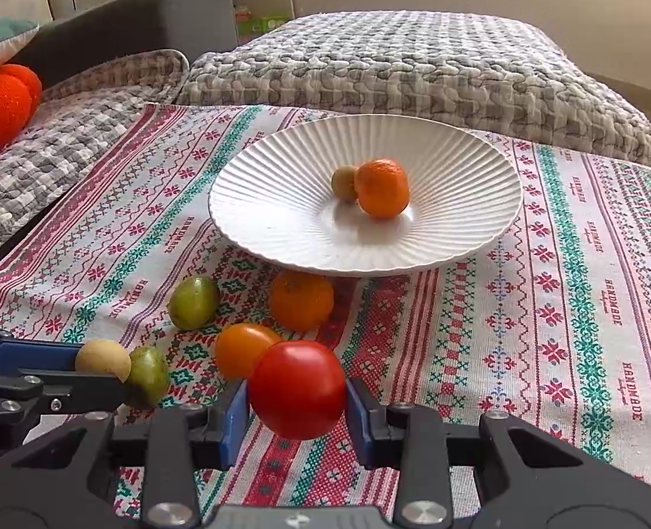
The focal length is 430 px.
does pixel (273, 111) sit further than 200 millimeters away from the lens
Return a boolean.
True
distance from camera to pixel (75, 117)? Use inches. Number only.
18.2
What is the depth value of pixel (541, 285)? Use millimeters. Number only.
246
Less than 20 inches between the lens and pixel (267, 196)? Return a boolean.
True
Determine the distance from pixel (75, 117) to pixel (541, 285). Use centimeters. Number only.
54.0
